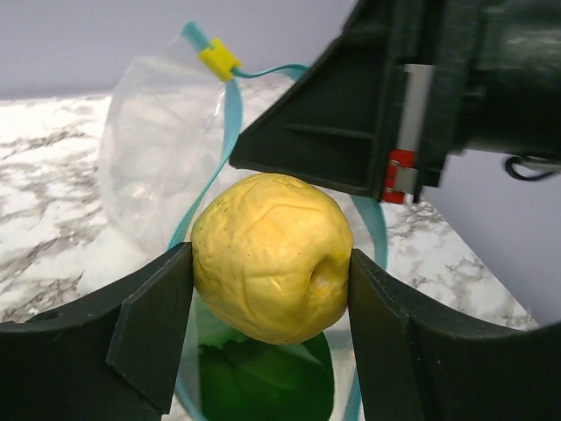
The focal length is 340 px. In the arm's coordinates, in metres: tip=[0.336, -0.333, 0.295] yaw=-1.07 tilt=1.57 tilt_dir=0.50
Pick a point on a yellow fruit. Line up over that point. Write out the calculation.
Yellow fruit: pixel (272, 240)
Where the gripper would land: (268, 257)
Offset right in the picture: about -0.008 m
Offset up in the picture: about -0.012 m, after correcting for the viewing angle (in raw pixels, the point is above the landing spot)
Picture right, in the arm's axes = (cos(yaw), sin(yaw)) = (cos(-1.07), sin(-1.07)) = (0.480, -0.877)
Picture up, in the arm's axes = (-sin(yaw), cos(yaw)) = (0.877, 0.480)
Move = offset right * picture right + offset up * picture up = -0.008 * (0.480, -0.877) + (-0.012) * (0.877, 0.480) = (-0.014, 0.001) m
Target = tip + move = (0.336, -0.333) + (-0.014, 0.001) = (0.322, -0.332) m
Length of the move = sqrt((-0.014)^2 + 0.001^2) = 0.014 m
Lined up already (within 0.02 m)? 0.014 < 0.02, so yes
